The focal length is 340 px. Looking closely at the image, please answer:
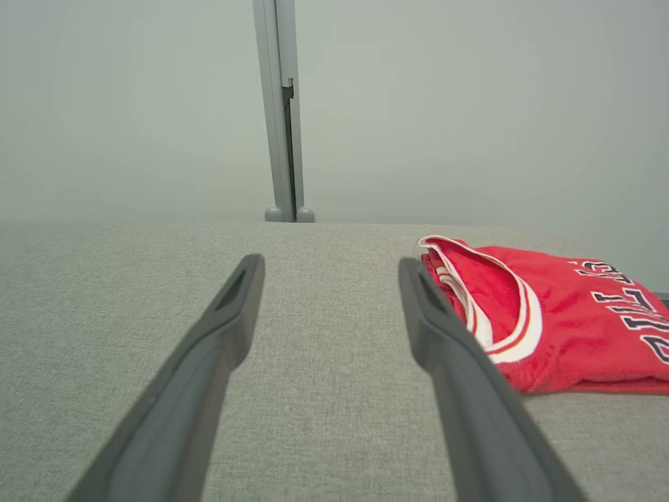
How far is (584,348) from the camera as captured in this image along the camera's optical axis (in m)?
0.239

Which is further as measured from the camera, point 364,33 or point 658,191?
point 658,191

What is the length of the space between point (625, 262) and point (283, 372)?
0.849 metres

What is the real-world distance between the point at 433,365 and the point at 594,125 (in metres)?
0.723

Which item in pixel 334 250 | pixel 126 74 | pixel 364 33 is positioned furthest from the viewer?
pixel 126 74

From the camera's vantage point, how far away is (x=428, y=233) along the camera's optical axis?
426mm

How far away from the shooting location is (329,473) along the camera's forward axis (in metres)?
0.191

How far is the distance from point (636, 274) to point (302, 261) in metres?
0.825

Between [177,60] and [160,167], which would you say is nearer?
[177,60]

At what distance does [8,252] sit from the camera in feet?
1.270

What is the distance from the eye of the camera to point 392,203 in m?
0.713

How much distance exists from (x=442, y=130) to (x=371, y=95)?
146 millimetres

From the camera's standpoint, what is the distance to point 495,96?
58.2cm

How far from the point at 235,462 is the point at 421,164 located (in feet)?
1.951

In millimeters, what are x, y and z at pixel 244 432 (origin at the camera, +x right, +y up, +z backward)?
(-56, -112, -209)

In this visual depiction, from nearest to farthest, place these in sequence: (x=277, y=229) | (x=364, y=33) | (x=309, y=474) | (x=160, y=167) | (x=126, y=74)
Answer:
(x=309, y=474)
(x=277, y=229)
(x=364, y=33)
(x=126, y=74)
(x=160, y=167)

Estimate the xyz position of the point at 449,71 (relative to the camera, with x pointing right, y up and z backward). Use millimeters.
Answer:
(194, 305, -568)

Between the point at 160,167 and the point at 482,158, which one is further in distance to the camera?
the point at 160,167

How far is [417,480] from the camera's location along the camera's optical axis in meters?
0.189

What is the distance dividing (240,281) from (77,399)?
218mm

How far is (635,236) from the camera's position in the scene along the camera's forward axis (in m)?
0.702

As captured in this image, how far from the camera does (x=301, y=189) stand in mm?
715

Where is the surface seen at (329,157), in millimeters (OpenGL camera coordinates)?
(-9, 186, -669)
